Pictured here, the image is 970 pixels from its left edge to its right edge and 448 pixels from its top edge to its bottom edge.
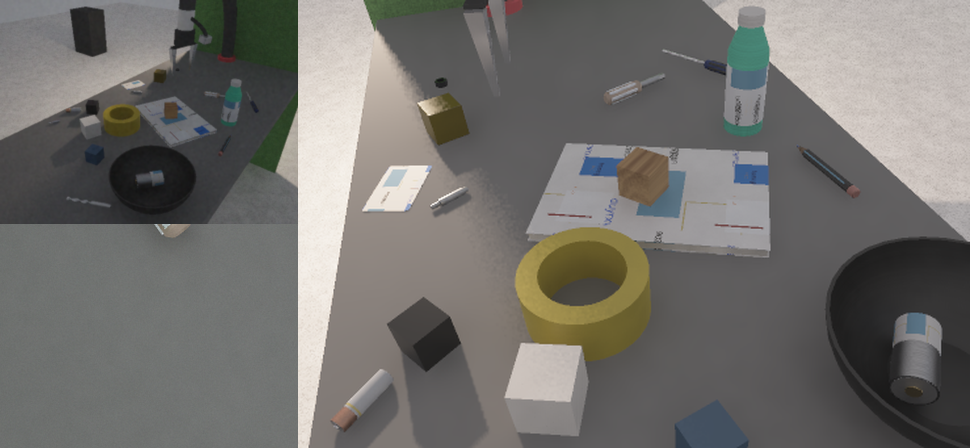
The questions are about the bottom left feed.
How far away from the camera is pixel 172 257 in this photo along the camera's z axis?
0.633ft

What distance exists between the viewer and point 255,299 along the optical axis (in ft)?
0.630

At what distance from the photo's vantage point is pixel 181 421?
204mm

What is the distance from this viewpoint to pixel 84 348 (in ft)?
0.666

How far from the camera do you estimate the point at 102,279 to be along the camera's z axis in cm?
19.7
